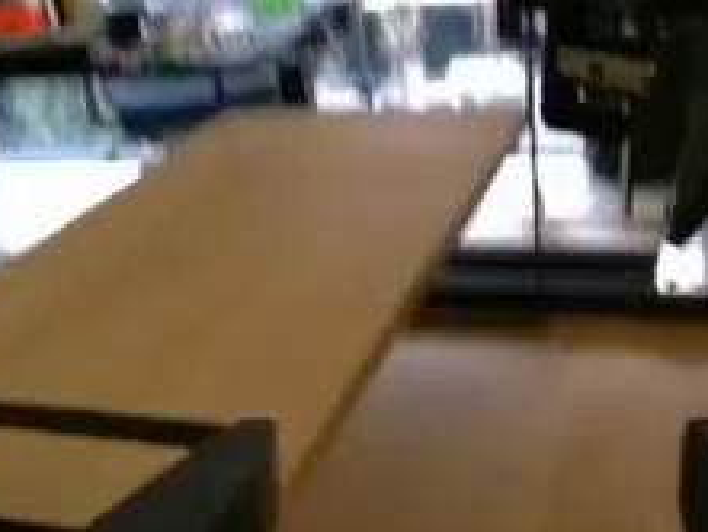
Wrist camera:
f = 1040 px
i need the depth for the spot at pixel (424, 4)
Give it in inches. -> Close to 123.6 inches.
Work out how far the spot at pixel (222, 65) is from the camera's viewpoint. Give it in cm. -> I'd estimate 213.4 centimeters.
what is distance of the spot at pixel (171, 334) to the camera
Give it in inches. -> Roughly 14.6 inches.
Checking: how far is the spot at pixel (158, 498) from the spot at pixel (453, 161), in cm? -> Roughly 44.5 centimeters.
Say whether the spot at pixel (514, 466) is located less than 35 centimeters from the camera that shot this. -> No.
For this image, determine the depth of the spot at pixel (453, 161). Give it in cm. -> The spot at pixel (453, 161) sits about 51.8 centimeters away.
